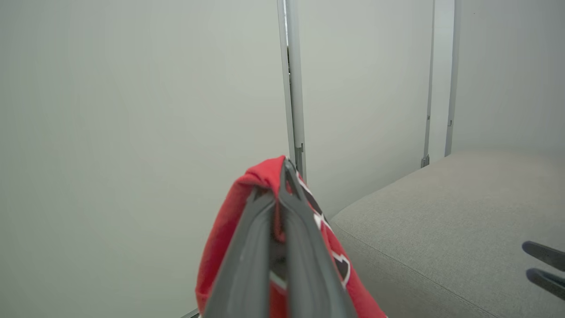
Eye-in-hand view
### How far is the surface at column 515, row 17 from the surface at column 79, row 13 in centimetres?
146.2 cm.

### How far is the surface at column 225, row 115 to the surface at column 99, row 303 in centimetres?
58.1 cm.

### Estimate how far from the lens the surface at column 99, row 303 is. In centimetres, please.
50.8 cm.

### Guess how far the surface at column 260, row 36 is from the lens. In centimetres, please.
64.2 cm.

### Quick one: depth of the surface at column 47, row 42 in centimetres?
38.9 cm.

### The surface at column 79, row 13 and the surface at column 225, row 115: which is further from the camera?
The surface at column 225, row 115.

### Estimate how far from the lens the surface at column 420, row 288 is. In centimetres, please.
38.3 cm.

